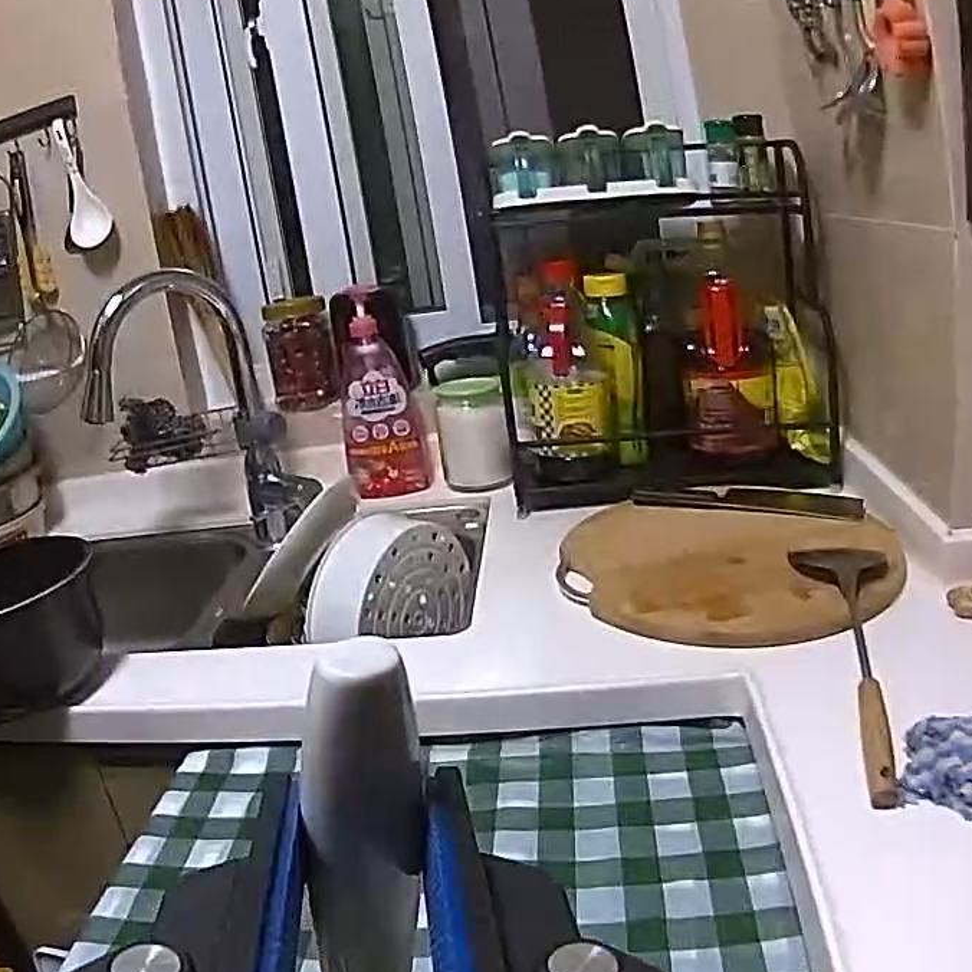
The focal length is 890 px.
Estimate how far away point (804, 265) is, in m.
0.95
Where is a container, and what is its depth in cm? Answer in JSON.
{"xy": [301, 348], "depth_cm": 121.7}
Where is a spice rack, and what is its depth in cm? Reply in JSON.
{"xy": [516, 232], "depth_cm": 99.9}
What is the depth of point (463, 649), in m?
0.78
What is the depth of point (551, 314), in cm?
98.8
